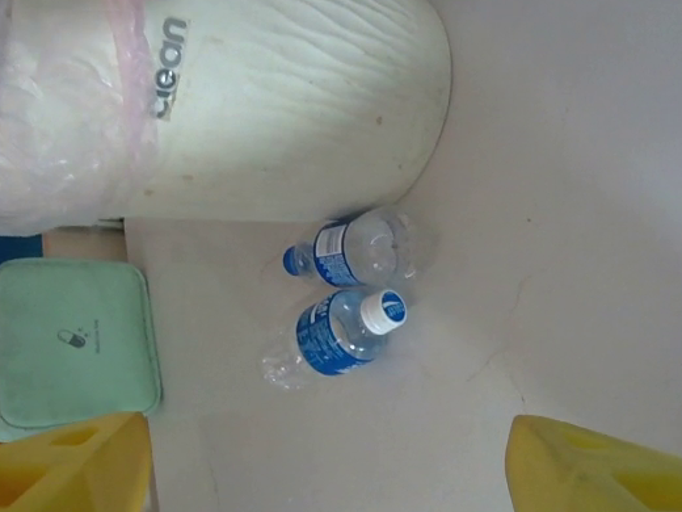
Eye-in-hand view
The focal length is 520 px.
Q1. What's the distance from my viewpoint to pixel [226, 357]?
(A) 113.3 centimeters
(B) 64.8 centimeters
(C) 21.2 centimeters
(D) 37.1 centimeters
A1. (B) 64.8 centimeters

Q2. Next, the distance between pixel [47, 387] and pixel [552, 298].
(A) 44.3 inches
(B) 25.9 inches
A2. (B) 25.9 inches

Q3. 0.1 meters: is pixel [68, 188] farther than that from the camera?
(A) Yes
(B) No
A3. (A) Yes

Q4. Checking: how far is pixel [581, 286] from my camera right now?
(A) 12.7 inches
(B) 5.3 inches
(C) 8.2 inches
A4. (A) 12.7 inches

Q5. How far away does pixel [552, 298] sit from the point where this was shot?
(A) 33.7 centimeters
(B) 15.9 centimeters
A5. (A) 33.7 centimeters

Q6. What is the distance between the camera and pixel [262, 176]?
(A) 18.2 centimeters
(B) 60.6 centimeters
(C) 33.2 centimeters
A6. (C) 33.2 centimeters

